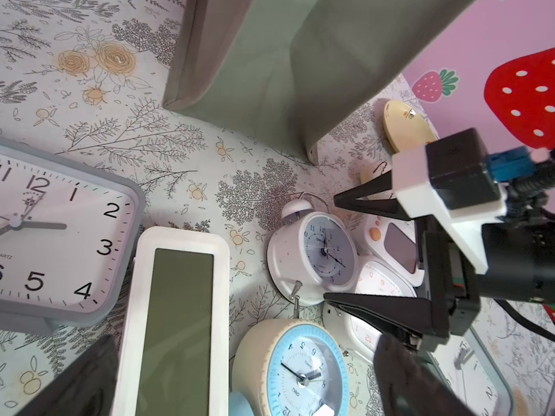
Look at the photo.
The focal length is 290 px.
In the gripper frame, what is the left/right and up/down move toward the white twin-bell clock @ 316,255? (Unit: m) 0.063 m right and 0.097 m down
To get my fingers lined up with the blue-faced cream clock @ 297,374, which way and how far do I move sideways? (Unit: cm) 3.7 cm right
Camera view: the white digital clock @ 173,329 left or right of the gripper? left
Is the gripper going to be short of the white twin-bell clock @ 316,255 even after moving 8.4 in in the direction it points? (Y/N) N
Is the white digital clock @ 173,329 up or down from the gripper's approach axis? down
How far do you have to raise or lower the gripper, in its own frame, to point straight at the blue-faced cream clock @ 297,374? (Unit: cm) 14.6 cm down
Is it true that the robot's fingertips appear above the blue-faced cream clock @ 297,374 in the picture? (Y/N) Y
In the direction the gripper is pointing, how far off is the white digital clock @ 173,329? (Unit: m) about 0.066 m
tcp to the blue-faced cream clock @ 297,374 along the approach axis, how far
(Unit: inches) about 3.1 in
